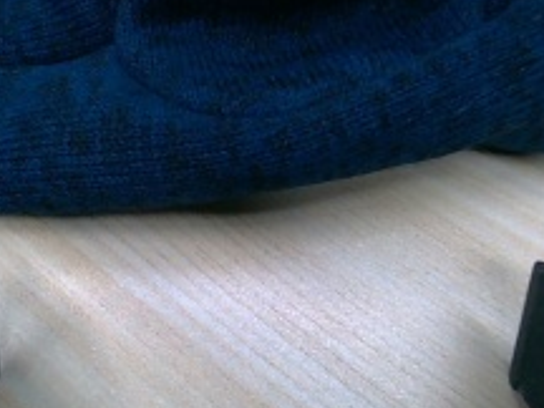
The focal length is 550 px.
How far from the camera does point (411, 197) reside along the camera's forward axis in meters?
0.121

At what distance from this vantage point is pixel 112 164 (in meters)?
0.106

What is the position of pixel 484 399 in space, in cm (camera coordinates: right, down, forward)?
(3.8, 3.5, 10.2)

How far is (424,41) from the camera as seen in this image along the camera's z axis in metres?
0.113

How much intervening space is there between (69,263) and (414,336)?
0.068m

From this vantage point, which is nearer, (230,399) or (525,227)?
(230,399)

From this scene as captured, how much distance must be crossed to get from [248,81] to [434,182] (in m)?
0.047

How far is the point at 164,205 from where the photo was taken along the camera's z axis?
110 millimetres

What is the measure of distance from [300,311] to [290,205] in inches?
0.92

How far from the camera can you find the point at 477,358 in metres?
0.105

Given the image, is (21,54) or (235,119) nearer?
(235,119)

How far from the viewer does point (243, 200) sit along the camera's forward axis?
117 millimetres

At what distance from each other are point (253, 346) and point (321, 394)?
0.58 inches

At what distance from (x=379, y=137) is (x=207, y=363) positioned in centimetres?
5.1

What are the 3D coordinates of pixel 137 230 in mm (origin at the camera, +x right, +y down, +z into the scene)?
(-28, 5, 110)

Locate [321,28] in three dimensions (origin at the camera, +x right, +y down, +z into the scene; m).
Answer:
(0.009, -0.034, 0.112)

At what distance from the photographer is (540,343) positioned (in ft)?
0.276

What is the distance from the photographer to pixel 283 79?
10.4cm

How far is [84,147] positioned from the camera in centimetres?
10.7

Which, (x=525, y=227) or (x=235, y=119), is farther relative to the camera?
(x=525, y=227)
